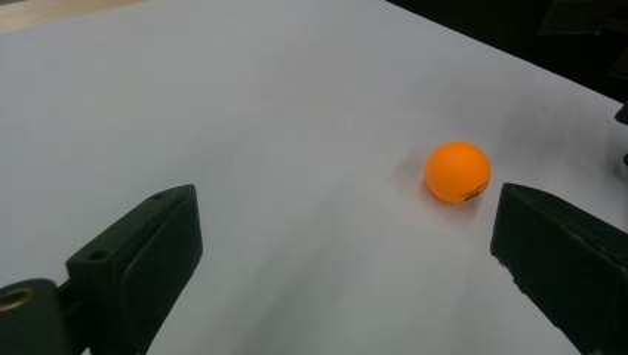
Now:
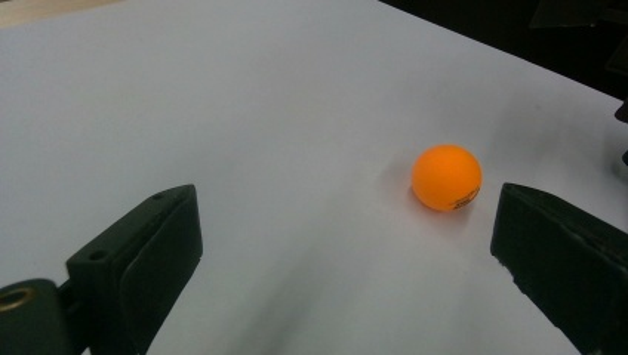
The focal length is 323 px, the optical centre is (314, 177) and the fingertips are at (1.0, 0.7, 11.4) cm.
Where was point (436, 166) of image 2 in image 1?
[448, 161]
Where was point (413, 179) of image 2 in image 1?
[426, 173]
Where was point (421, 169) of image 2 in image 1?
[433, 164]
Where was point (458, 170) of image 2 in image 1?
[469, 165]
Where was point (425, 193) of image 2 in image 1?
[437, 186]
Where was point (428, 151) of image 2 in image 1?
[441, 147]
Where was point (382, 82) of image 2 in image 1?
[394, 82]
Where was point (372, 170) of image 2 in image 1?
[386, 165]
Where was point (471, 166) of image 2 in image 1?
[481, 162]
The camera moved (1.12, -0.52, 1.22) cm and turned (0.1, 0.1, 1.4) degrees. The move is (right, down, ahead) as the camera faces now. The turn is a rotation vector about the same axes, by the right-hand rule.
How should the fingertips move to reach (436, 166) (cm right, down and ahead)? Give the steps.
In image 1: (448, 161)
Lens distortion: small
Corrected for the turn = (448, 161) rotated by (-0.1, -0.1, -1.4) degrees = (447, 158)
Parallax in x = 447 − 436 = 11 px
Pixels from centre = 447 − 314 = 133 px
Depth = (focal length × move right − pixels from centre × move ahead) / parallax = (323 × 1.12 − 133 × 1.22) / 11 = (361.76 − 162.26) / 11 = 199.5 / 11 = 18.1 cm
Right of the camera = (x − centre x) × depth / focal length = (436 − 314) × 18.1 / 323 = 6.8 cm
Down from the camera = (y − centre y) × depth / focal length = (166 − 177) × 18.1 / 323 = -0.6 cm
Offset = (right, down, depth) − fingertips = (6.8, -0.6, 18.1) − (1.0, 0.7, 11.4) = (5.8, -1.3, 6.7) cm
Would the fingertips close on that exact spot? no
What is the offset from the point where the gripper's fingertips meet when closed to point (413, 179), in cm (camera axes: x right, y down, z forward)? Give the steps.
In image 1: (426, 173)
Lens distortion: small
Corrected for the turn = (426, 173) rotated by (-0.1, -0.1, -1.4) degrees = (425, 171)
Parallax in x = 425 − 413 = 12 px
Pixels from centre = 425 − 314 = 111 px
Depth = (focal length × move right − pixels from centre × move ahead) / parallax = (323 × 1.12 − 111 × 1.22) / 12 = (361.76 − 135.42) / 12 = 226.34 / 12 = 18.9 cm
Right of the camera = (x − centre x) × depth / focal length = (413 − 314) × 18.9 / 323 = 5.8 cm
Down from the camera = (y − centre y) × depth / focal length = (179 − 177) × 18.9 / 323 = 0.1 cm
Offset = (right, down, depth) − fingertips = (5.8, 0.1, 18.9) − (1.0, 0.7, 11.4) = (4.8, -0.6, 7.5) cm
Would the fingertips close on that exact spot? no
